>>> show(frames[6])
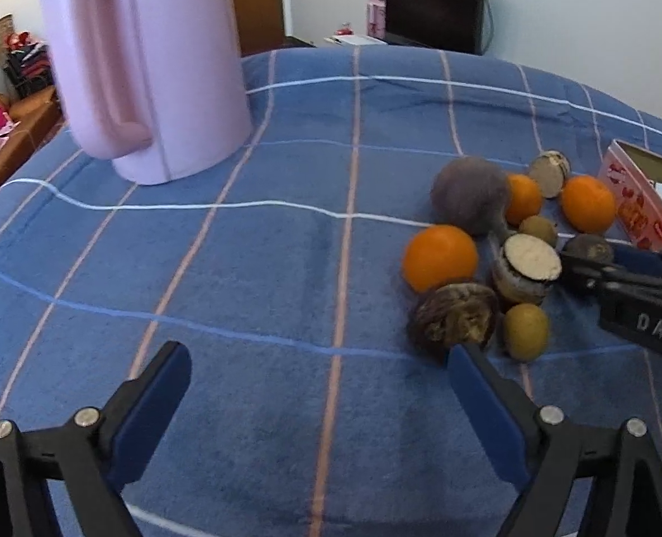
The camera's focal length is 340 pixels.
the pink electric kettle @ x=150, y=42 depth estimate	16.7 centimetres
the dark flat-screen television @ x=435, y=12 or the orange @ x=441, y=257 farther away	the dark flat-screen television
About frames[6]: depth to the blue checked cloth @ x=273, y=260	18.4 centimetres
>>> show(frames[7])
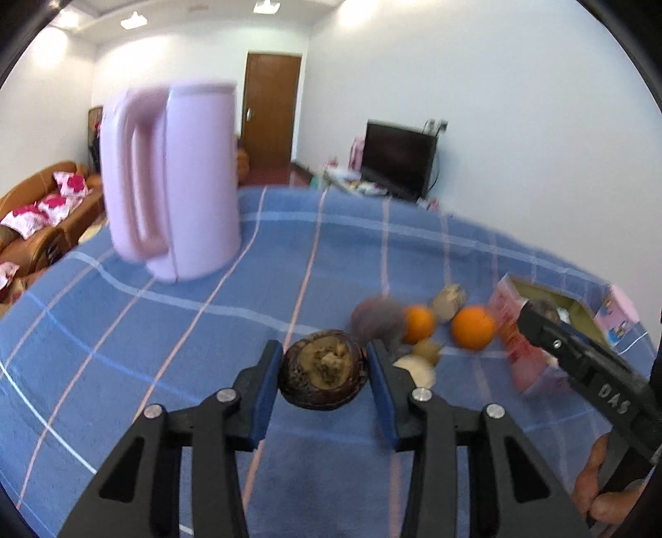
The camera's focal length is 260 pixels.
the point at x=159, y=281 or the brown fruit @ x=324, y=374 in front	the brown fruit @ x=324, y=374
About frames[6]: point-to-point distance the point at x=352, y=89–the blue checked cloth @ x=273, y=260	21.0 centimetres
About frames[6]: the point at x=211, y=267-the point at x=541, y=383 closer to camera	the point at x=541, y=383
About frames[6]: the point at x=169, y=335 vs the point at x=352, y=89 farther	the point at x=352, y=89
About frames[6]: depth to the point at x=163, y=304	16.2 centimetres
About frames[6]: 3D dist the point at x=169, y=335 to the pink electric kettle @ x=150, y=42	18.8 centimetres
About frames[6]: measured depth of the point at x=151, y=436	7.4 centimetres
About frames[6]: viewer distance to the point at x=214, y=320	15.7 centimetres
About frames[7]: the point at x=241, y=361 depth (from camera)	18.3 centimetres
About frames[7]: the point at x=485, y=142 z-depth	105.2 centimetres
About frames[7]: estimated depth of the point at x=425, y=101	135.2 centimetres
